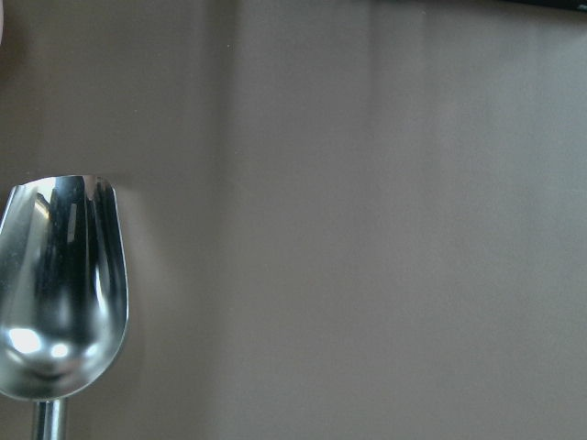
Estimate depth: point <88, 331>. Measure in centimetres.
about 28 centimetres
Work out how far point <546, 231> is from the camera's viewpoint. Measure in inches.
about 12 inches
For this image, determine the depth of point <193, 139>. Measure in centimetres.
about 31 centimetres
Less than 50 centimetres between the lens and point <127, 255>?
yes
